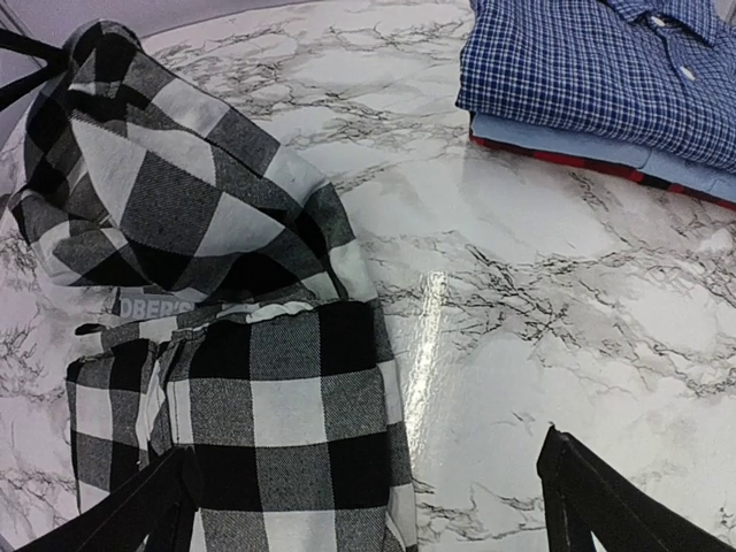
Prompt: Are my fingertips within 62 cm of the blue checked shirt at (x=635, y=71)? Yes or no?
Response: yes

